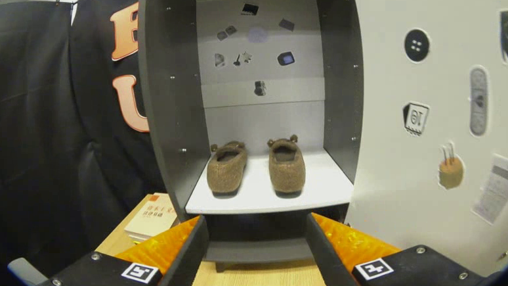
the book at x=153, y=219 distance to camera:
21.9 inches.
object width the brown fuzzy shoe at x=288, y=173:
2.6 inches.
